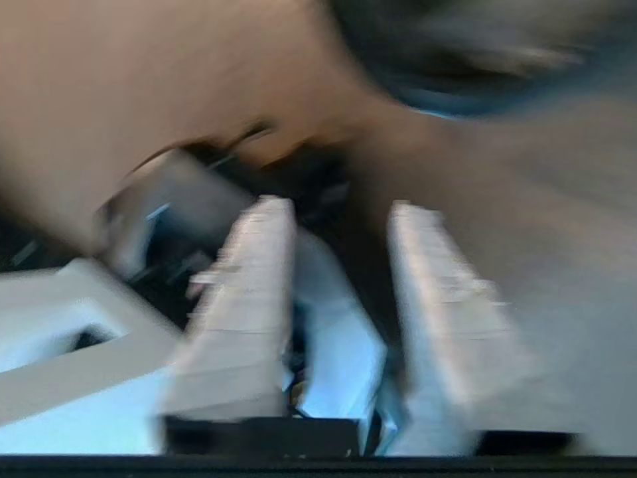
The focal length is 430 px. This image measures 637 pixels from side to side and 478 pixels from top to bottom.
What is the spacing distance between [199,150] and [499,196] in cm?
41.1

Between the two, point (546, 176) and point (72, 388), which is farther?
point (546, 176)

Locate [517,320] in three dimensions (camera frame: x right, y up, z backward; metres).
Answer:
(0.298, -0.123, -0.648)

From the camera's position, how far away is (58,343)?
38.1cm

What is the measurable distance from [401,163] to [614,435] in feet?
1.70

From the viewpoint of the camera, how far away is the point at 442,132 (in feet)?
1.98

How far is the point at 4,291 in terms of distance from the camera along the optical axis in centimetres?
37.0

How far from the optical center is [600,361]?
24.35 inches

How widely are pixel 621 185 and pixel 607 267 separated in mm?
111

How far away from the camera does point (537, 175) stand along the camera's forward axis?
565mm

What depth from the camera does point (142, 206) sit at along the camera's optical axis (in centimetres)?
59.8

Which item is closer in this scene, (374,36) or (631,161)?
(374,36)

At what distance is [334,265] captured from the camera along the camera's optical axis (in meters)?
0.47

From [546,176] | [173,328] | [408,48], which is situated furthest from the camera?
[546,176]

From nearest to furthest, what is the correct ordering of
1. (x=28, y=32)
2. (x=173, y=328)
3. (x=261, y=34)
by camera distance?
(x=173, y=328) → (x=261, y=34) → (x=28, y=32)

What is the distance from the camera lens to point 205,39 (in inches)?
29.13

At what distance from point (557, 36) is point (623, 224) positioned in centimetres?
38.1

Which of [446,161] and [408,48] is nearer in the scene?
[408,48]

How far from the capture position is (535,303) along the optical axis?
0.63m

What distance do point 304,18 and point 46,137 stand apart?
82.0 centimetres

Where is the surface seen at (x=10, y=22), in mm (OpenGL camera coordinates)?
(-729, 511, -982)

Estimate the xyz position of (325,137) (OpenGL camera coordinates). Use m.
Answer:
(0.010, 0.164, -0.693)

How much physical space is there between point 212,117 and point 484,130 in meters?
0.48
